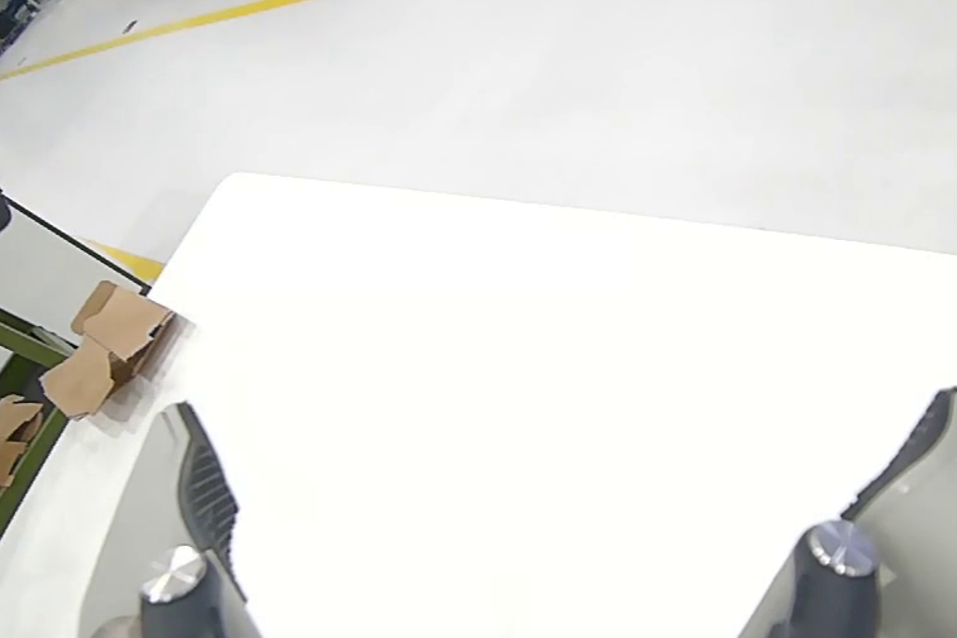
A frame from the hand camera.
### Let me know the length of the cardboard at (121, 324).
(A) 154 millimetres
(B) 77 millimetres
A

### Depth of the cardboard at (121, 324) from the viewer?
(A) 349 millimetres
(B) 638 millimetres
B

